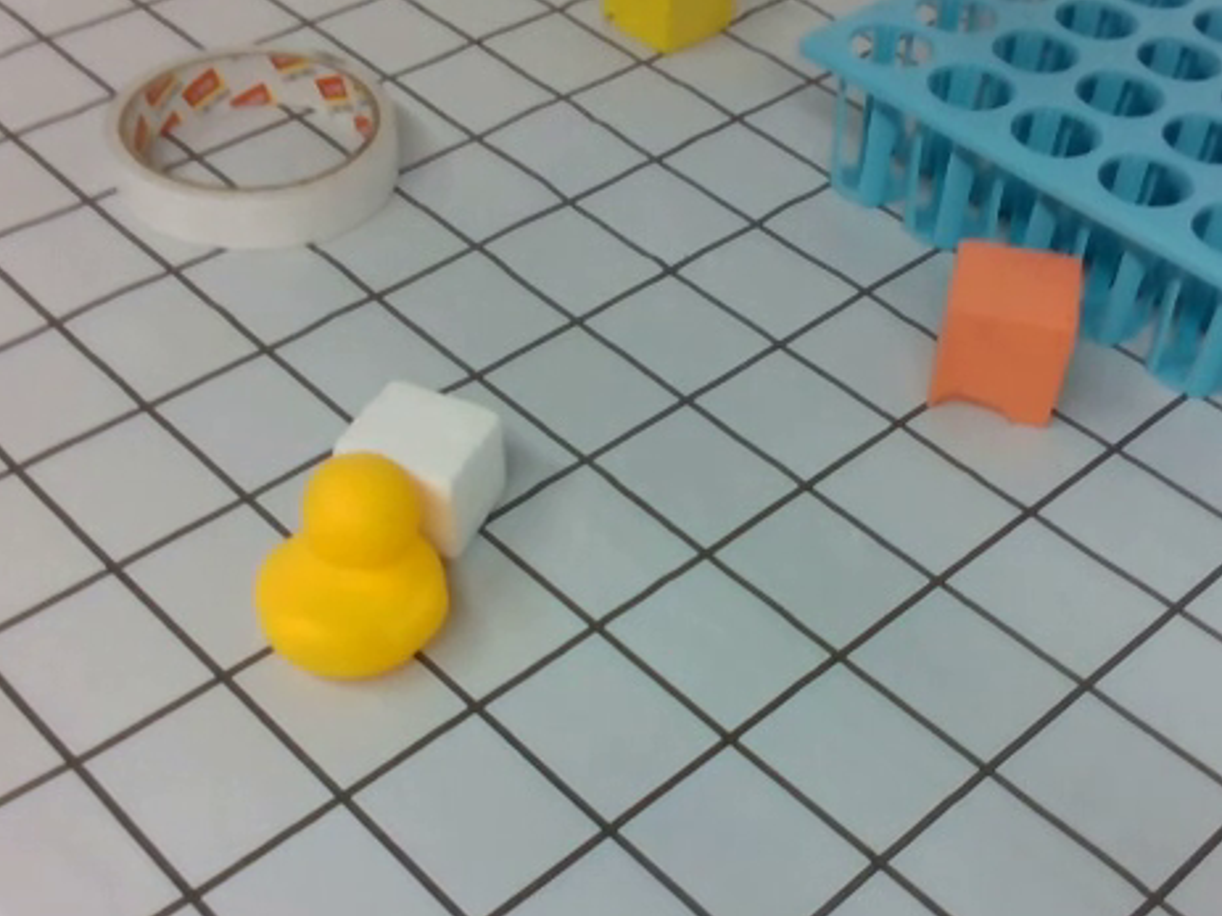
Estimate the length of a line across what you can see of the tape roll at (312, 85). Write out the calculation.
Real size ~ 9.2 cm
Edge pixels: (112, 149), (397, 149)
Size in pixels = 397 - 112 = 285 px
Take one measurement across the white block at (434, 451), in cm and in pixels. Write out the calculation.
Real size ~ 4.2 cm
Edge pixels: (378, 397), (493, 506)
Size in pixels = sqrt((493 - 378)**2 + (506 - 397)**2) = 158 px
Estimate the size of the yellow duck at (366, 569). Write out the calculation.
Real size ~ 5.2 cm
Edge pixels: (309, 669), (414, 486)
Size in pixels = sqrt((414 - 309)**2 + (669 - 486)**2) = 211 px
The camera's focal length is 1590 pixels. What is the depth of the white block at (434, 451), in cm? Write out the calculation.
Distance = focal length * real size / size in pixels = 1590 * 4.2 / 158 = 42.3 cm
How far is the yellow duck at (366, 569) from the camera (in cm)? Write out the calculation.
Distance = focal length * real size / size in pixels = 1590 * 5.2 / 211 = 39.2 cm
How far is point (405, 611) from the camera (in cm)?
39.0
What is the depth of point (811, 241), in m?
0.537
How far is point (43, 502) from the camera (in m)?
0.435
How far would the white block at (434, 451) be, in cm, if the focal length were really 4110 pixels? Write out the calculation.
Distance = focal length * real size / size in pixels = 4110 * 4.2 / 158 = 109.3 cm
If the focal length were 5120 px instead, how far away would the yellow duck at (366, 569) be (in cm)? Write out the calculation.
Distance = focal length * real size / size in pixels = 5120 * 5.2 / 211 = 126.2 cm
